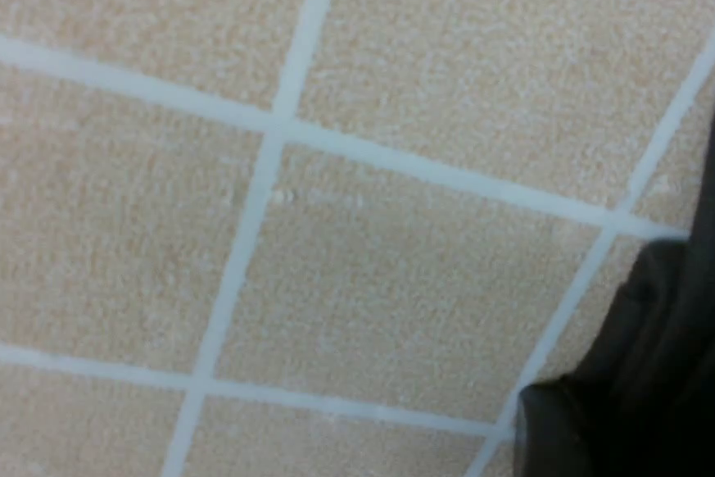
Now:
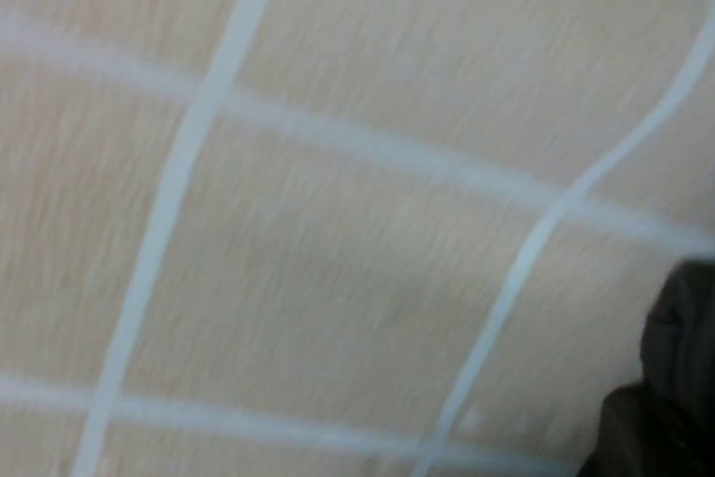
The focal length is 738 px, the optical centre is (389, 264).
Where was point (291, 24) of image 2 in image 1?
out of view
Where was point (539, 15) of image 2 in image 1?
out of view
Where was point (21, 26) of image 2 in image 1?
out of view
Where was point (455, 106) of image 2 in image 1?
out of view
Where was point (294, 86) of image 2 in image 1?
out of view
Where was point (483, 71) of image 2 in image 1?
out of view
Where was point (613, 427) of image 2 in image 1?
on the gripper
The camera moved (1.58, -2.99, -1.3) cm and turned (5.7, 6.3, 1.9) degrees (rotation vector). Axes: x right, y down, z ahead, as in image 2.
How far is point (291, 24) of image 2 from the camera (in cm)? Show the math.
Same point in image 1: out of view, so can't triangulate
Depth ≈ 8.0 cm
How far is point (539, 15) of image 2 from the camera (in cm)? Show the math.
Same point in image 1: out of view, so can't triangulate
Depth ≈ 8.8 cm
